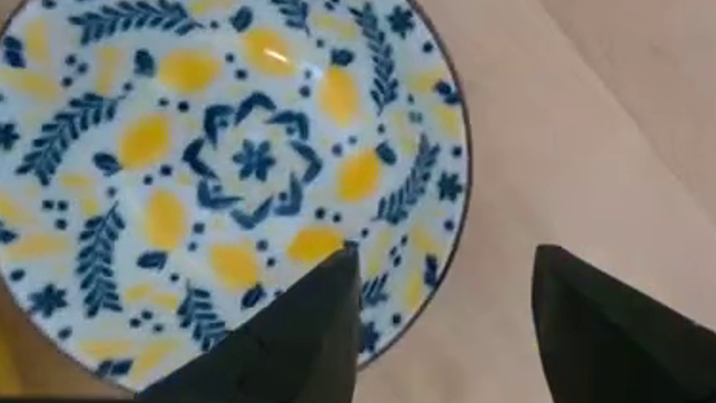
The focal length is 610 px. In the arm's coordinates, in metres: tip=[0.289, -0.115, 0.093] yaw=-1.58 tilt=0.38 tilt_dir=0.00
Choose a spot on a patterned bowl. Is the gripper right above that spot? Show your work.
Patterned bowl: at (218, 123)
Going straight down, the gripper lands at: (423, 240)
Error right in the picture ~ -0.061 m
Error up in the picture ~ 0.032 m
Picture right, in the arm's axes = (cos(yaw), sin(yaw)) = (cos(-1.58), sin(-1.58)) = (-0.009, -1.000)
Picture up, in the arm's axes = (-sin(yaw), cos(yaw)) = (1.000, -0.009)
Move = error right * picture right + error up * picture up = -0.061 * (-0.009, -1.000) + 0.032 * (1.000, -0.009) = (0.033, 0.061) m
New position = tip + move = (0.289, -0.115) + (0.033, 0.061) = (0.322, -0.054) m
Distance to move = sqrt(0.033**2 + 0.061**2) = 0.069 m
Lined up (within 0.02 m)? 0.069 >= 0.02, so no
